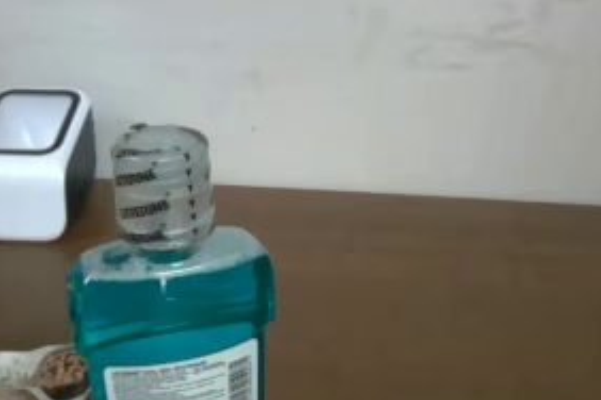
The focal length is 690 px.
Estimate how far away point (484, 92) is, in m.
0.57
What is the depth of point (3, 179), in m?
0.51
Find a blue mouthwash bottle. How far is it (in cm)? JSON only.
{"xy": [171, 286], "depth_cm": 23.8}
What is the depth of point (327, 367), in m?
0.40
